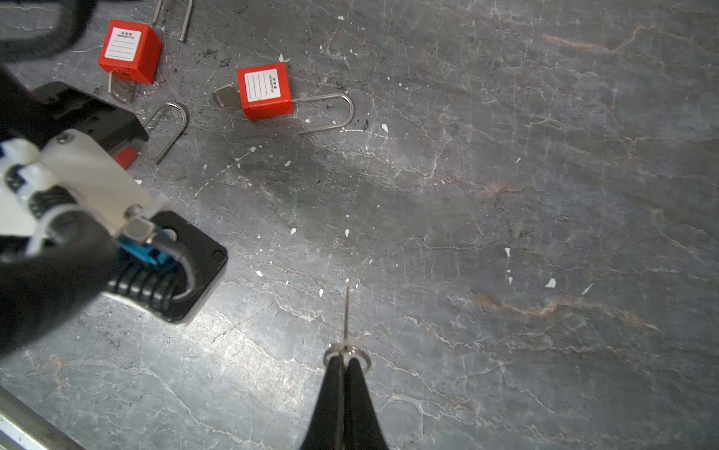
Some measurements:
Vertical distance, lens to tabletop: 23.7 cm
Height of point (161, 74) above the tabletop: 0.0 cm
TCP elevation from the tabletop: 13.7 cm
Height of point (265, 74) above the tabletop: 2.0 cm
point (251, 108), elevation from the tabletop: 2.0 cm
